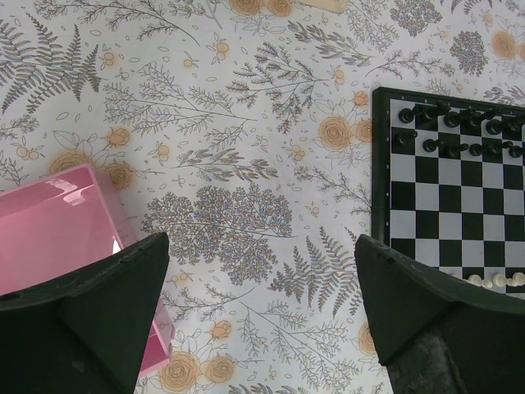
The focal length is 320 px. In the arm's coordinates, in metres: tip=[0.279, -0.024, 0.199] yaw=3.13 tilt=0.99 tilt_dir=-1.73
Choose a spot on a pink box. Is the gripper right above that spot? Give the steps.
Pink box: pixel (64, 222)
Spot straight below the gripper: (222, 237)
Offset right in the picture ≈ -0.150 m
Offset up in the picture ≈ 0.012 m
Picture right, in the arm's axes = (cos(yaw), sin(yaw)) = (cos(3.13), sin(3.13)) = (-1.000, 0.012)
Picture up, in the arm's axes = (-sin(yaw), cos(yaw)) = (-0.012, -1.000)
Move = offset right × picture right + offset up × picture up = -0.150 × (-1.000, 0.012) + 0.012 × (-0.012, -1.000) = (0.150, -0.014) m
Target = tip + move = (0.279, -0.024) + (0.150, -0.014) = (0.429, -0.038) m
Distance to move = √(0.150² + (-0.014)²) = 0.151 m
Lined up (within 0.02 m)? 0.151 ≥ 0.02, so no
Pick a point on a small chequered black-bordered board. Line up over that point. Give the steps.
Small chequered black-bordered board: pixel (451, 213)
Spot straight below the gripper: (222, 237)
Offset right in the picture ≈ 0.268 m
Offset up in the picture ≈ 0.029 m
Picture right, in the arm's axes = (cos(yaw), sin(yaw)) = (cos(3.13), sin(3.13)) = (-1.000, 0.012)
Picture up, in the arm's axes = (-sin(yaw), cos(yaw)) = (-0.012, -1.000)
Move = offset right × picture right + offset up × picture up = 0.268 × (-1.000, 0.012) + 0.029 × (-0.012, -1.000) = (-0.268, -0.026) m
Target = tip + move = (0.279, -0.024) + (-0.268, -0.026) = (0.011, -0.050) m
Distance to move = √((-0.268)² + (-0.026)²) = 0.269 m
Lined up already (within 0.02 m)? 0.269 ≥ 0.02, so no
